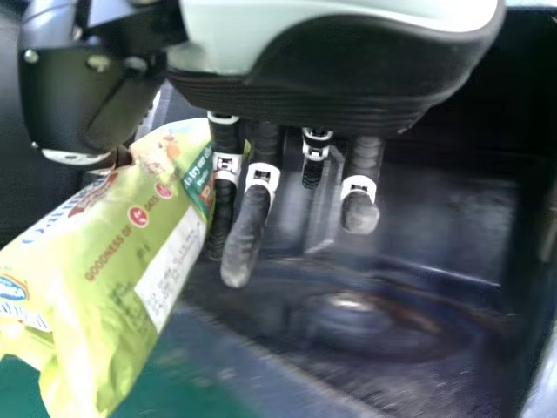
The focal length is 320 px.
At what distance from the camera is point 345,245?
19.22 inches

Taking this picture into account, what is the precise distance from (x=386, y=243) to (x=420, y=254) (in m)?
0.053

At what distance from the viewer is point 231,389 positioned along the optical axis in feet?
0.587

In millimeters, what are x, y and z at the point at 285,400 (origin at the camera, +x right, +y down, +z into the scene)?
(-3, 119, 155)

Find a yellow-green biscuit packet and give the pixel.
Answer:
(113, 261)

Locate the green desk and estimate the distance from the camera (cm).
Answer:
(170, 392), 17.2 cm

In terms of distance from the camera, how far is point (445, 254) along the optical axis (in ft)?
1.329

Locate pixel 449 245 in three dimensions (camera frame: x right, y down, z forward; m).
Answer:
(0.218, 0.077, 0.402)

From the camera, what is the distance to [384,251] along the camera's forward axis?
45.4 cm

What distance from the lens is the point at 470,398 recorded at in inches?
5.39

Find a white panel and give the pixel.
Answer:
(172, 268)

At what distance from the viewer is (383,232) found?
45.7cm

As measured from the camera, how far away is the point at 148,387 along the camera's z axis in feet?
0.562

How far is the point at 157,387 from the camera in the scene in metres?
0.174
